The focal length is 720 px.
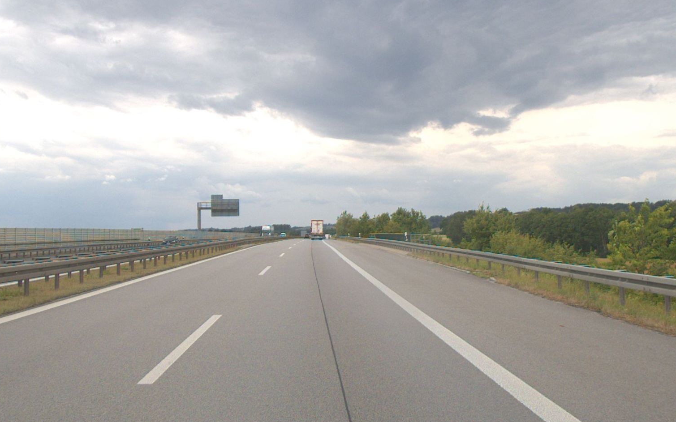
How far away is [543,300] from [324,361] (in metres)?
9.30

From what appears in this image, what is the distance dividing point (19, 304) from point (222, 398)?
9.66m

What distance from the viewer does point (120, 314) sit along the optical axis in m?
13.2

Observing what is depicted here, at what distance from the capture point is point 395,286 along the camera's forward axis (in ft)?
65.4

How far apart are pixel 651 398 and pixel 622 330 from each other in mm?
4895

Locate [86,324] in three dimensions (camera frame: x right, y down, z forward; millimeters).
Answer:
(-4119, 1773, 11737)

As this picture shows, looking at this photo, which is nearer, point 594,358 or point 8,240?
point 594,358

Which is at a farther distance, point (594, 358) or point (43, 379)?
point (594, 358)

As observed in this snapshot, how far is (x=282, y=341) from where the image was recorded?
10.0m

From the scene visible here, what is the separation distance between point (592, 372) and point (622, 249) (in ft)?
57.9

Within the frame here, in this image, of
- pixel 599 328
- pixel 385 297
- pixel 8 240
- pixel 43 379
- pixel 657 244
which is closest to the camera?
pixel 43 379

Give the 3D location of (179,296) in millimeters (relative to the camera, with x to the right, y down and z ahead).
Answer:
(-3723, 1915, 16865)

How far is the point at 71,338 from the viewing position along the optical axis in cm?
1031

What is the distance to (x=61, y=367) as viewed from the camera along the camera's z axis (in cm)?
816

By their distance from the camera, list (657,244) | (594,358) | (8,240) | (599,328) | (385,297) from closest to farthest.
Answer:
(594,358) < (599,328) < (385,297) < (657,244) < (8,240)

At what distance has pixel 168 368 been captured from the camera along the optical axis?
26.3 feet

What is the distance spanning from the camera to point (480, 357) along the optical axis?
8871mm

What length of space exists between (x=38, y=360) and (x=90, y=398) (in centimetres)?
223

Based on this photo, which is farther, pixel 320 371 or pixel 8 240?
pixel 8 240

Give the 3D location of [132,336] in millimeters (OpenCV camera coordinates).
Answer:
(-2975, 1737, 10383)

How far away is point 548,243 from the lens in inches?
1558

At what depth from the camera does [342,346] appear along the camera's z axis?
9628 mm

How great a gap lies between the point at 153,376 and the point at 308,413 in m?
2.30
